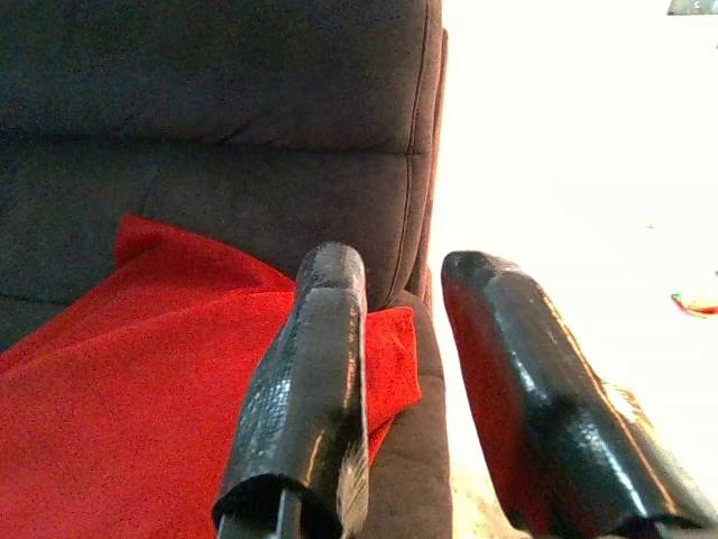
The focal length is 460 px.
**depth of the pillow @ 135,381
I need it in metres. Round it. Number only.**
0.31

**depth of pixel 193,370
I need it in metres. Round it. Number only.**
0.32

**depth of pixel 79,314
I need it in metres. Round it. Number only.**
0.42

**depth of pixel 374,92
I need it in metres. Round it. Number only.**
0.42

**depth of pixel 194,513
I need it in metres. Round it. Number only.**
0.24

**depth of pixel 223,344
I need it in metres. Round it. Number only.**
0.34

